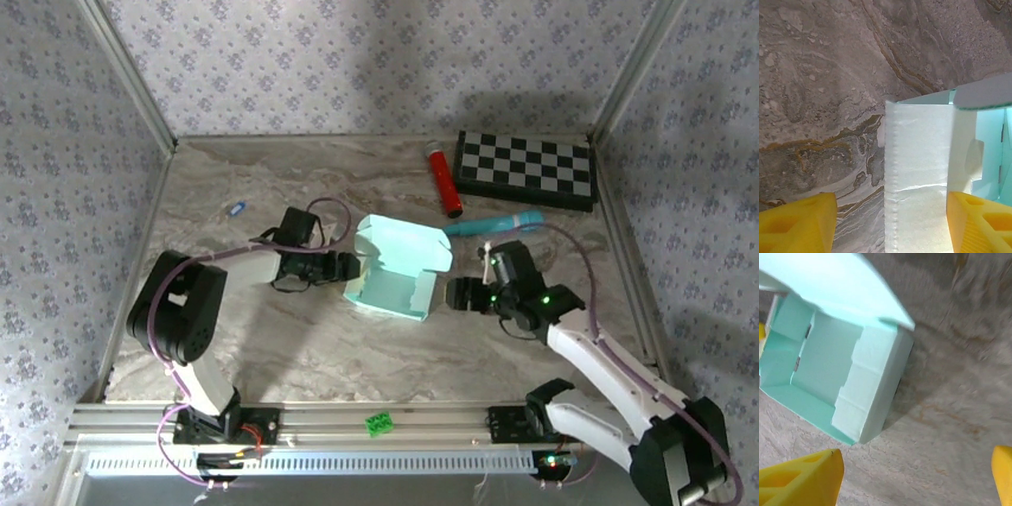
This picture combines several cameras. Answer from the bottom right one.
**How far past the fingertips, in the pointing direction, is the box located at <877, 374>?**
Around 8.4 cm

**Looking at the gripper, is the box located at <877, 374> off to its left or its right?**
Left

